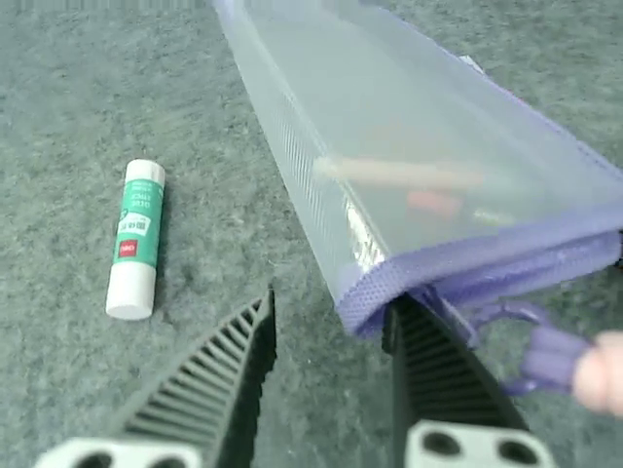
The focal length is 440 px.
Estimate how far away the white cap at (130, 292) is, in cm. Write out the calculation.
Physical size ~ 2.6 cm
Edge pixels: (128, 319), (133, 262)
Size in the image = sqrt((133 - 128)**2 + (319 - 262)**2) = 57 px
Depth = focal length * physical size / size in the image = 440 * 2.6 / 57 = 20.1 cm
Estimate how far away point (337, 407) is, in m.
0.18
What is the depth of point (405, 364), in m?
0.10
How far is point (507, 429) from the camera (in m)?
0.08
